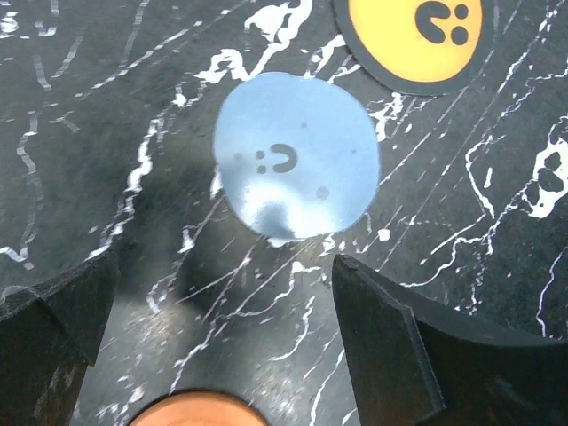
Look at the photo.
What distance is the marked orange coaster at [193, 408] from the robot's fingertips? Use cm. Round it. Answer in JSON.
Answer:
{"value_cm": 9}
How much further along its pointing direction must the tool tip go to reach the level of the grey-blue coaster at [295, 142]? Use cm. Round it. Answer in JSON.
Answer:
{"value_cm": 7}
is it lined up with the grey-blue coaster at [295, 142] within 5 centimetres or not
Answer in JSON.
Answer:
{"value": true}
